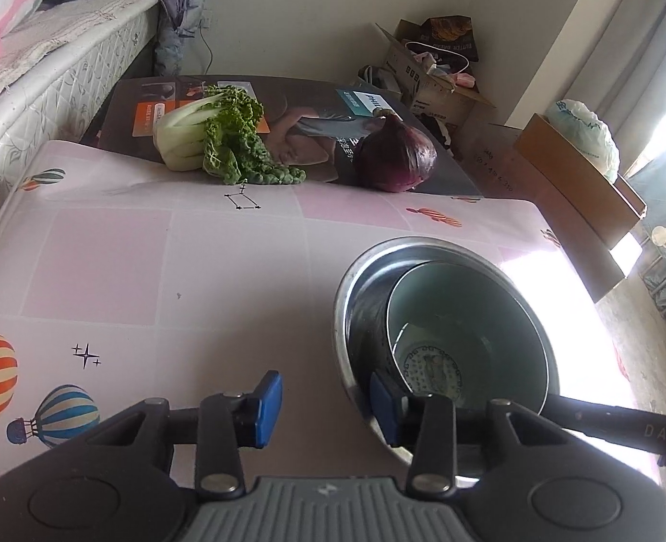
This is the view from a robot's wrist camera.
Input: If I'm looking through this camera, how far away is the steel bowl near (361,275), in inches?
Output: approximately 7.8 inches
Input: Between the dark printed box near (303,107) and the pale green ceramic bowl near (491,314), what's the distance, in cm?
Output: approximately 45.7 centimetres
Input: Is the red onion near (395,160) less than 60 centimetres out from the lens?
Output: yep
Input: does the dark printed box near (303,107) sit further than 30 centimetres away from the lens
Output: yep
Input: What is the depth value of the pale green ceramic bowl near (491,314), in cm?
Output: approximately 21.8 centimetres
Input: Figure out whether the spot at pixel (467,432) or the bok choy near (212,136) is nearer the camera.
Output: the spot at pixel (467,432)
